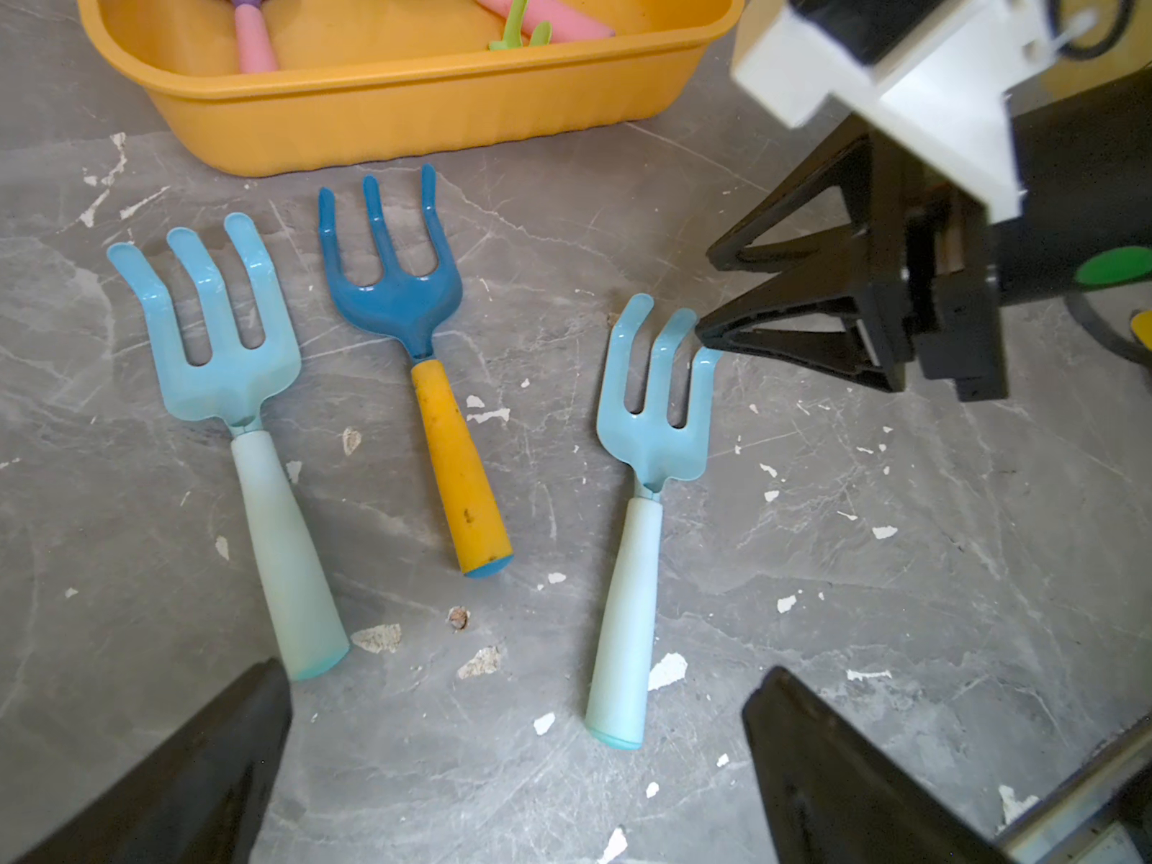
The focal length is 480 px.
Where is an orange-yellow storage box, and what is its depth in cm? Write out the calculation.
Pixel: (426, 111)
Opposite edges: (143, 88), (683, 88)
Size in the image = 683 - 143 = 540 px
True size ≈ 29.8 cm
Depth = focal length × true size / size in the image = 480 × 29.8 / 540 = 26.5 cm
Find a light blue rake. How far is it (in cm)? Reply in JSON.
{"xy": [644, 524], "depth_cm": 24.1}
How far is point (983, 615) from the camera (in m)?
0.272
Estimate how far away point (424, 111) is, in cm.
26.3
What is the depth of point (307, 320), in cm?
26.0
